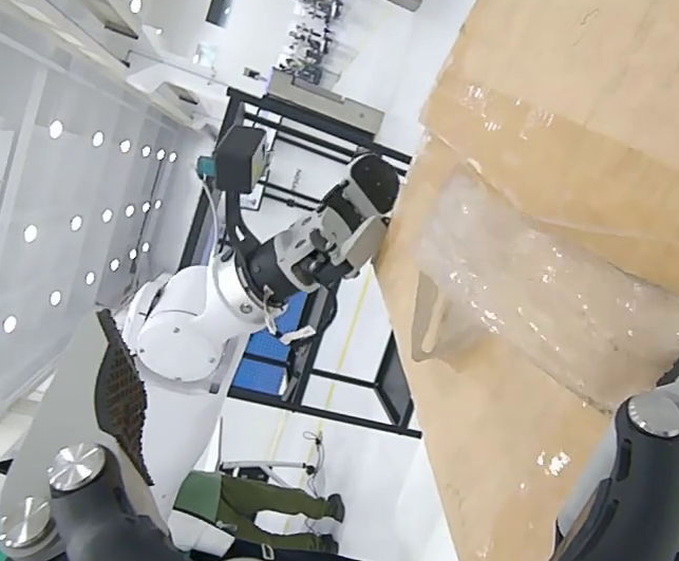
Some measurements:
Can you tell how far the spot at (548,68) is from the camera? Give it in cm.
20.6 cm.
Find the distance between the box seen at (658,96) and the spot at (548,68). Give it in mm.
77 mm.
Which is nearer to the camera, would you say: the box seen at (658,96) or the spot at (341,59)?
The box seen at (658,96).
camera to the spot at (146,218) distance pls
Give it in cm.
590.3 cm.
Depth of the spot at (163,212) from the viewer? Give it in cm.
596.1 cm.
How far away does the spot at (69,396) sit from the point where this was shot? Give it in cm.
9.8 cm.
